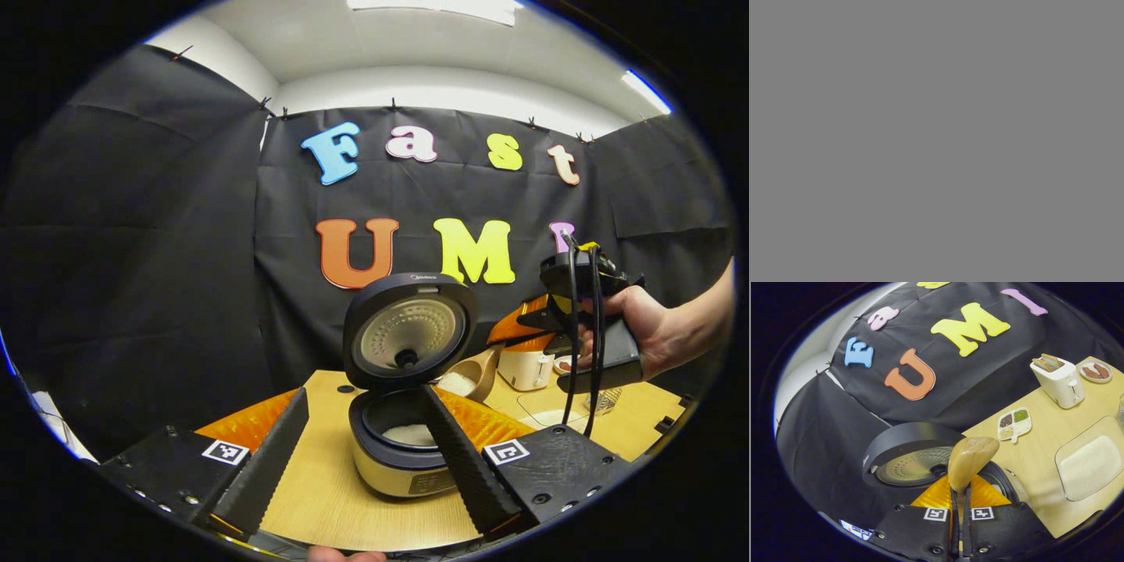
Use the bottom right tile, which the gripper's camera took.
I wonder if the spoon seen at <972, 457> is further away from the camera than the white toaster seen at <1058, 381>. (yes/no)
no
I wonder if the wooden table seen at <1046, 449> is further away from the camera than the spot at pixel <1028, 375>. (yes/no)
no
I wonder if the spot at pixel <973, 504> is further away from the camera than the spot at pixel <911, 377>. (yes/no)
no
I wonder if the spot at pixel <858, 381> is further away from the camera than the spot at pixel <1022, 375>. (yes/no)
yes
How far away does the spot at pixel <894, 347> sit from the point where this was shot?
Its depth is about 58.8 cm.
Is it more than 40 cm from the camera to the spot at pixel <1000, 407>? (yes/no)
yes
